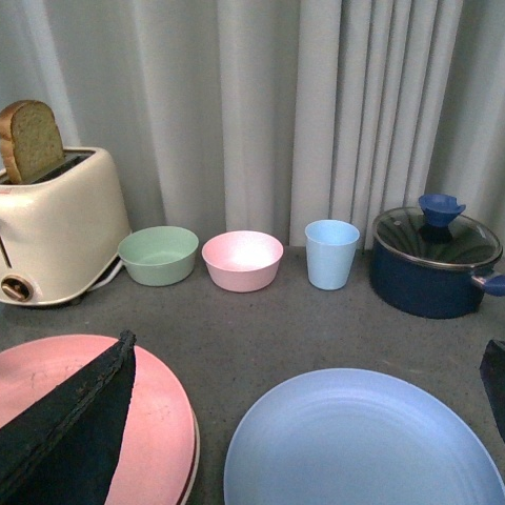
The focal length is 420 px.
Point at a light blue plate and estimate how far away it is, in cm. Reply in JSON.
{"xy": [337, 436], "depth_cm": 38.7}
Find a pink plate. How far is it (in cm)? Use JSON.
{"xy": [155, 473], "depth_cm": 34.8}
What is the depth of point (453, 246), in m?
0.539
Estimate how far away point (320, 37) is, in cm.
53.4
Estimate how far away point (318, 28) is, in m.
0.530
